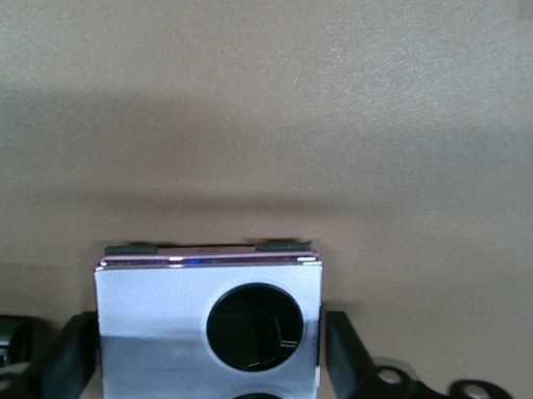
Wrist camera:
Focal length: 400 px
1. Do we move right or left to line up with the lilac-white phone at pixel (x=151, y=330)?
Left.
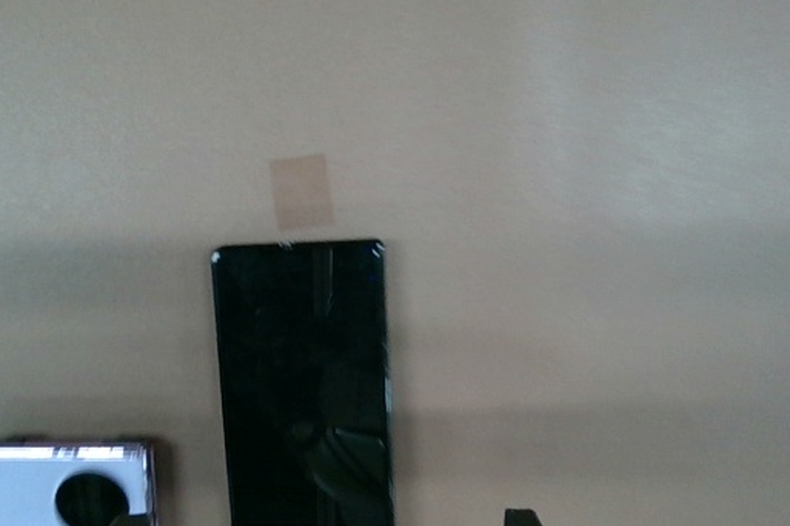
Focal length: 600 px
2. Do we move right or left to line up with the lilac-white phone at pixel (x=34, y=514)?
Left.
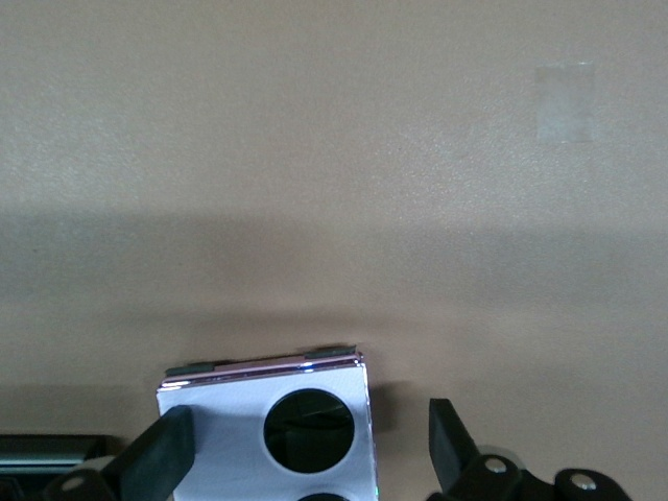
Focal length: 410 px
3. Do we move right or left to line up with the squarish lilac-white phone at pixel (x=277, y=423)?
Left.
